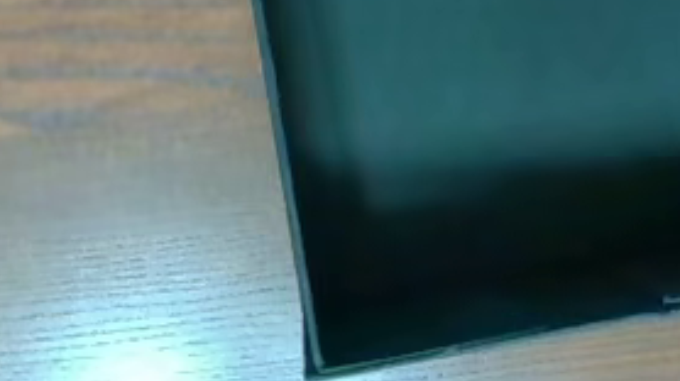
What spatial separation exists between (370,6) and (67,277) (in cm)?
16.7

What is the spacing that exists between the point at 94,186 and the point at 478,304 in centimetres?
16.1

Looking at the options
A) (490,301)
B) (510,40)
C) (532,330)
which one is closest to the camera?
(532,330)

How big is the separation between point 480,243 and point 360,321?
6.5 centimetres

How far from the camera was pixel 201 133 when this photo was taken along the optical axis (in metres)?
0.327

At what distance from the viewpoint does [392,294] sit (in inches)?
13.33

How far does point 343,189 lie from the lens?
332 mm

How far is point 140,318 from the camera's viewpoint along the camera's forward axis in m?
0.336

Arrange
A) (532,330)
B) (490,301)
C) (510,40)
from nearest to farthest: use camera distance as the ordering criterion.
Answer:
(532,330) → (490,301) → (510,40)

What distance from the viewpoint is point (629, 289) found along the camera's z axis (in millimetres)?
285

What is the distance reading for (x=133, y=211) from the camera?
329 millimetres

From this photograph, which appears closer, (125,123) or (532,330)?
(532,330)

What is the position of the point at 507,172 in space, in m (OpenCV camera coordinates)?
(0.071, -0.008, 0.334)

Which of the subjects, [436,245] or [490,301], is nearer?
[490,301]

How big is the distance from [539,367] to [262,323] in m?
0.120

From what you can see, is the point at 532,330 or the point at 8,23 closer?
the point at 532,330

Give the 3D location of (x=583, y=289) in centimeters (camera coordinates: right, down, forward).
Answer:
(9.0, 3.6, 29.7)

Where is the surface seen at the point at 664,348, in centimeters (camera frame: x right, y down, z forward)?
(14.1, 6.8, 34.8)

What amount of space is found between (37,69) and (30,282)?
0.087 m

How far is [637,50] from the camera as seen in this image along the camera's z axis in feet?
1.081

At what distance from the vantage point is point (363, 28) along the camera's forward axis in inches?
12.73

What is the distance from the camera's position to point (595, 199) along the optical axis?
0.337 m

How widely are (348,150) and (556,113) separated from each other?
0.291ft
